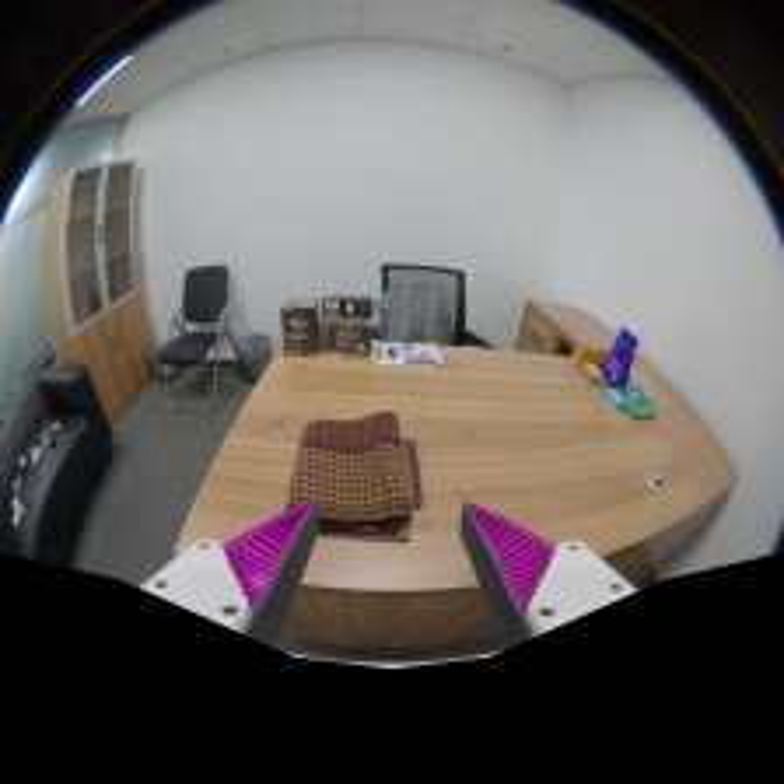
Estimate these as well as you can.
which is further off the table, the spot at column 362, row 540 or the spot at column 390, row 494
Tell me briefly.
The spot at column 390, row 494 is higher.

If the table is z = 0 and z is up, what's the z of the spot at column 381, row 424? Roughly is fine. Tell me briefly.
Its height is 63 mm.

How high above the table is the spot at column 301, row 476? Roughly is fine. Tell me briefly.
Its height is 43 mm.

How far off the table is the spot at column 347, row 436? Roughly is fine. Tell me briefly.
It's 38 mm up.

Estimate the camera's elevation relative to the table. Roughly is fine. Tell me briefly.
It's 398 mm up.

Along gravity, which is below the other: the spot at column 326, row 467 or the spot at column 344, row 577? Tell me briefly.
The spot at column 344, row 577 is lower.

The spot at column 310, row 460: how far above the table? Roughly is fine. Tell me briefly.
Its height is 46 mm.

